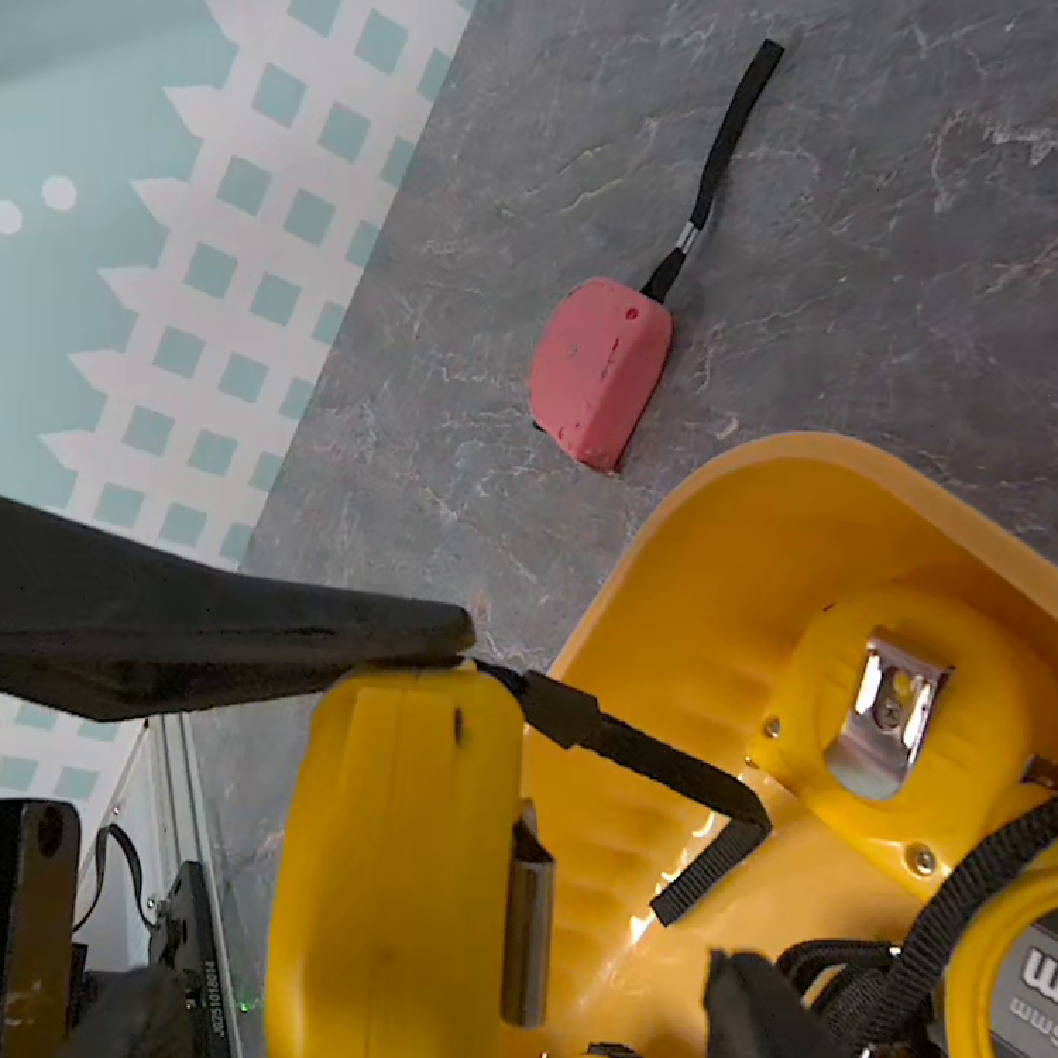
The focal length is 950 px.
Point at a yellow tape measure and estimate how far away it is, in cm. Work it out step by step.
Position in the image: (374, 854)
Endpoints: (276, 899), (509, 939)
Span in the image = √((509 - 276)² + (939 - 899)²) = 236 px
True span ≈ 2.8 cm
Distance = focal length · true span / span in the image = 950 · 2.8 / 236 = 11.3 cm
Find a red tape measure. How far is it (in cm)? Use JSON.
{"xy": [600, 381], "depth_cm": 33.8}
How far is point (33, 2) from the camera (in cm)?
56.3
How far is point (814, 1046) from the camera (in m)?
0.08
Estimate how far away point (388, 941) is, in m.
0.11
